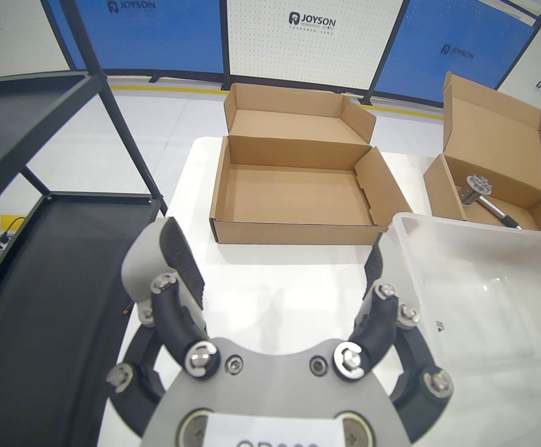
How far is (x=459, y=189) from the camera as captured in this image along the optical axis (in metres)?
0.481

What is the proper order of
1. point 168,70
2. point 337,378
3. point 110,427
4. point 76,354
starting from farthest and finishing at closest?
point 168,70, point 76,354, point 110,427, point 337,378

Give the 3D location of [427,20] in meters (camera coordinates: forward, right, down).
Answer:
(1.456, 1.311, -1.685)

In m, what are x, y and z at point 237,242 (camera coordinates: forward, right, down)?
(0.334, -0.050, 0.028)

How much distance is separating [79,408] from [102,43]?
2.390 meters

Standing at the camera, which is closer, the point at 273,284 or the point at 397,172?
the point at 273,284

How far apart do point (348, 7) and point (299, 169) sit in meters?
1.905

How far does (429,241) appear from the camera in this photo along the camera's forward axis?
326 mm

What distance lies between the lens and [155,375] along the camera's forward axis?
7.5 centimetres

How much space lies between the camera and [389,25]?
1502 mm

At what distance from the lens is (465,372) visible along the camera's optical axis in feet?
0.842

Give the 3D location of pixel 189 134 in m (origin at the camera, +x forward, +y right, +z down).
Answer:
(1.418, -0.559, -0.643)

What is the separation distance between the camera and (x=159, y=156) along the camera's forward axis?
4.138ft

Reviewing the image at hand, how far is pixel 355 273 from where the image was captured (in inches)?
12.91

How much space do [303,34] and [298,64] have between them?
213mm

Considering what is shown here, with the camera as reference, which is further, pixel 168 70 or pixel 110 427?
pixel 168 70

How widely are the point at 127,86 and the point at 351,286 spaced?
243.3 centimetres

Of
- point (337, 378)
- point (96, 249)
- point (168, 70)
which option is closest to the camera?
point (337, 378)

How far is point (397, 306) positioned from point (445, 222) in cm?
30.7

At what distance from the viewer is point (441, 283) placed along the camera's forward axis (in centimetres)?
33.4

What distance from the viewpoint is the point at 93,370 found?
33.0 centimetres

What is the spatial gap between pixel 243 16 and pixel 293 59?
50.7cm

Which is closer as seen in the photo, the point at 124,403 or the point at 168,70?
the point at 124,403
